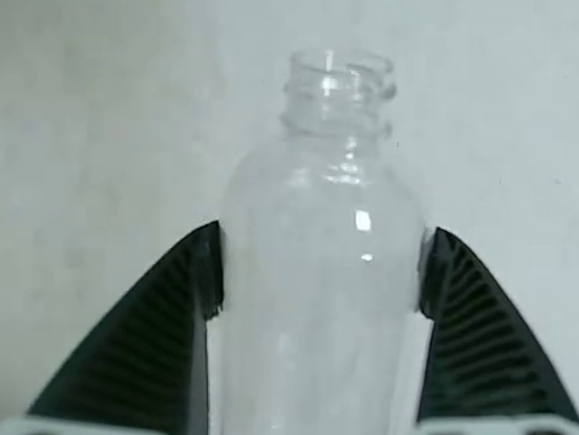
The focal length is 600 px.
Q1. What distance separates pixel [33, 45] from the camera?
[A] 46.2 centimetres
[B] 11.6 centimetres
[C] 23.2 centimetres
[D] 5.8 centimetres
A1. C

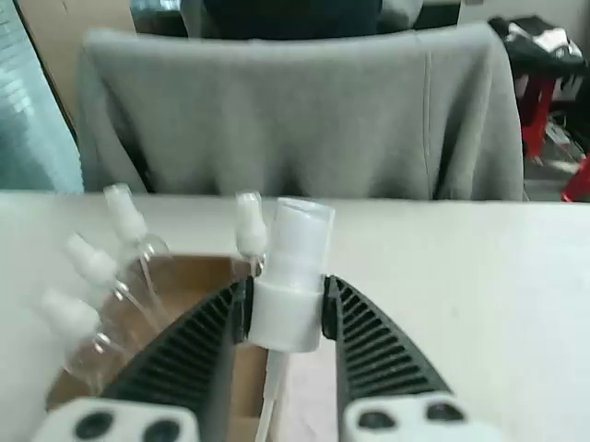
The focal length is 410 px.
Q2. What distance separates pixel [457, 285] from the camera?
[A] 39.4 centimetres
[B] 77.0 centimetres
[C] 150.4 centimetres
A2. A

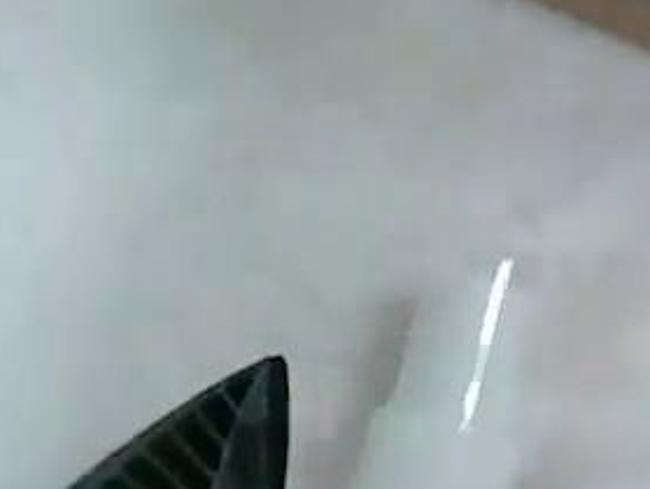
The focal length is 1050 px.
Q3. What distance separates pixel [366, 352] from the camera?
[A] 17.3 centimetres
[B] 8.4 centimetres
A3. A

